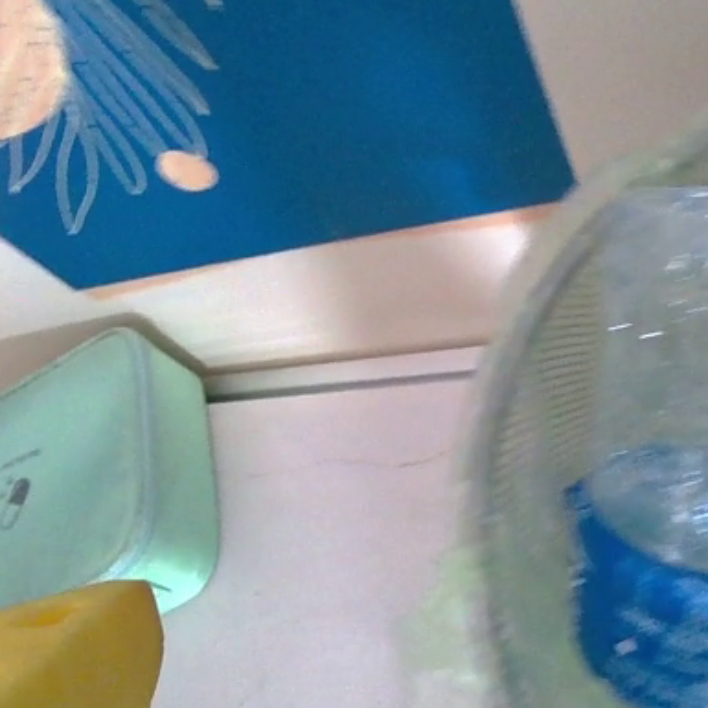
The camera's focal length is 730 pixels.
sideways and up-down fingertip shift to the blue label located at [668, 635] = 2 inches right and 2 inches down
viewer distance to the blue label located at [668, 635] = 6 inches
